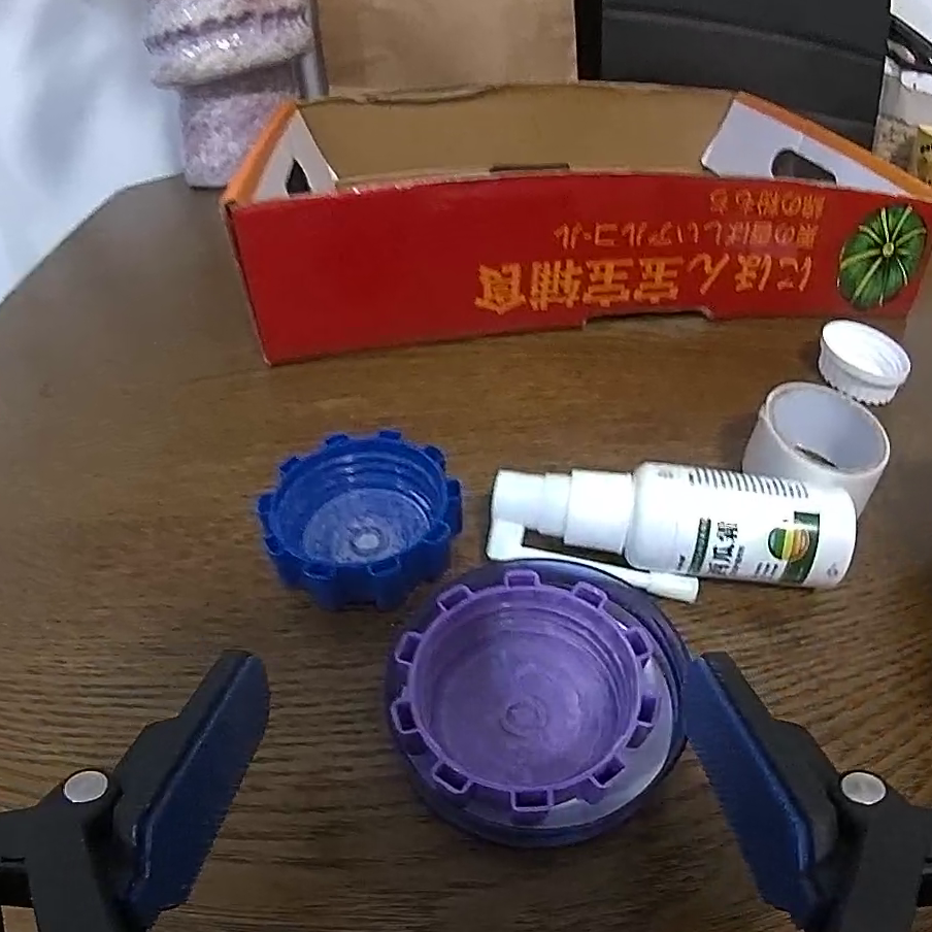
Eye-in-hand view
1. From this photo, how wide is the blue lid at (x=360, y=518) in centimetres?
Approximately 5.1 cm.
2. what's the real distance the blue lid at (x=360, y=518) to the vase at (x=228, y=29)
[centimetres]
Approximately 39.2 cm.
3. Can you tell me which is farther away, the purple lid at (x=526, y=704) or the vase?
The vase.
